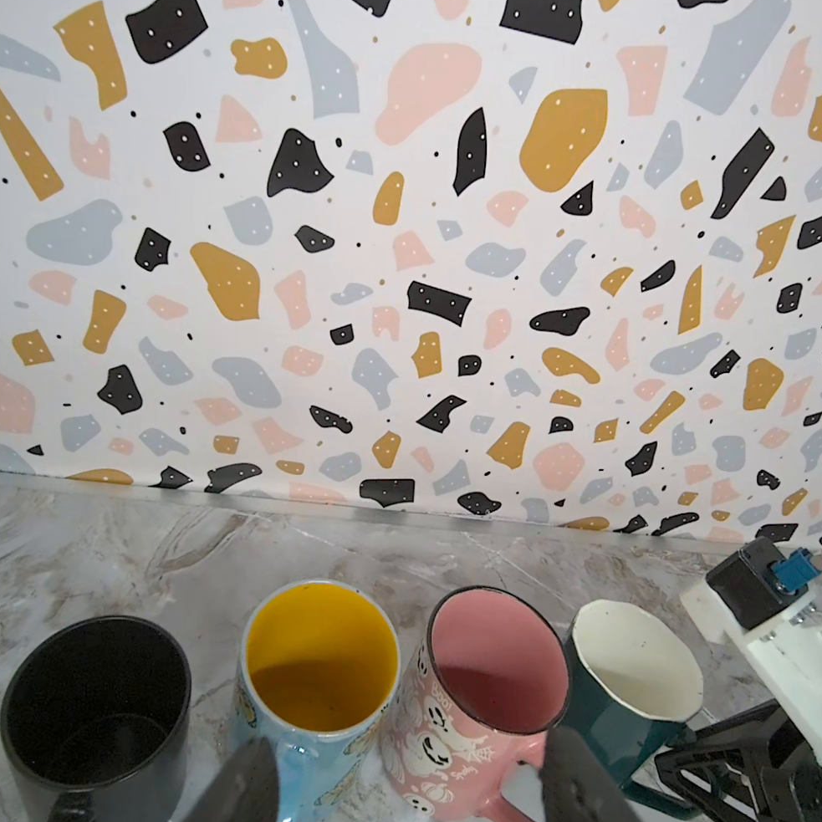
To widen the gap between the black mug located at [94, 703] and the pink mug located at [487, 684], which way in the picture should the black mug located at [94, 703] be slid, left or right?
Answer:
left
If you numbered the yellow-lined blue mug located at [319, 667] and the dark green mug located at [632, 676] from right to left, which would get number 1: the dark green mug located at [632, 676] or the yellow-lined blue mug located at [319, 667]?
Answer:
the dark green mug
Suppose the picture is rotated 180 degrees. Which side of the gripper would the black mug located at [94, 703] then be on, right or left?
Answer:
right
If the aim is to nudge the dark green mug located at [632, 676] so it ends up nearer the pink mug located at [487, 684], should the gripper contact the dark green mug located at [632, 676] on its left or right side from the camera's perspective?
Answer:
right
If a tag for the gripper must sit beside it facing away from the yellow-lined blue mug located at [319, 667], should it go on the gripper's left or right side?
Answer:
right
